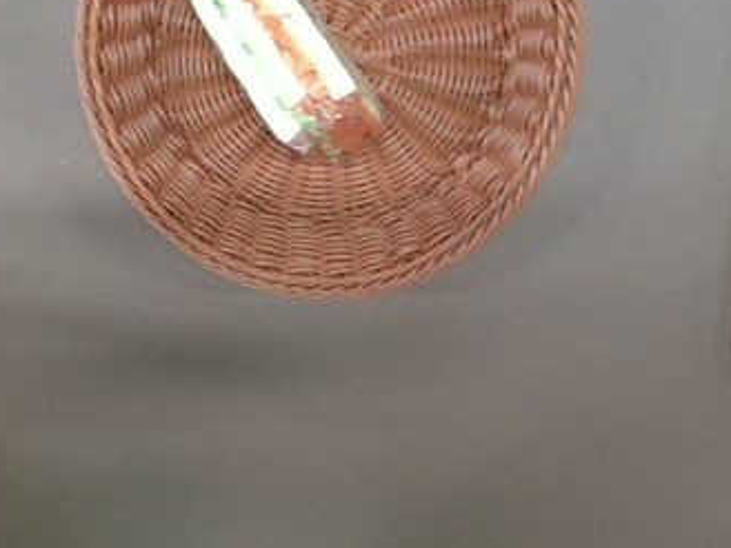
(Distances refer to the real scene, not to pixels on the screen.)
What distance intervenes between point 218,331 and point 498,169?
22.5 centimetres

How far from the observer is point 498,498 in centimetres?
65.9

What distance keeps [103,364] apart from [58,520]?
142 millimetres

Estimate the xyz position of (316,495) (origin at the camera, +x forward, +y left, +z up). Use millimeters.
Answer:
(654, 38, -170)

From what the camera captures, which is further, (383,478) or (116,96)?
(383,478)

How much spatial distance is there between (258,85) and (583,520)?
422 millimetres

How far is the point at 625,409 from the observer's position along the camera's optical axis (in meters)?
0.639

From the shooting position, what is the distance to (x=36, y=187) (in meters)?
0.575

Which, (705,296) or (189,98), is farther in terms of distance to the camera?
(705,296)

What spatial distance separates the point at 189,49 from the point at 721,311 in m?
0.402

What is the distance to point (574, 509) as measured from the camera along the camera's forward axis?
2.177ft

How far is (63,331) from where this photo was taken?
60.7cm

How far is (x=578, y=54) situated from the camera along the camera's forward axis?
50.5 cm

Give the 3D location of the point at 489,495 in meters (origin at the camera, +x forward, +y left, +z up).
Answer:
(0.658, -0.093, -0.169)

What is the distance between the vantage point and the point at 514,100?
542 mm

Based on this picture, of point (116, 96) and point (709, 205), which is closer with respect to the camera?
point (116, 96)

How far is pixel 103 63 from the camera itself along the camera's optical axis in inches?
19.82
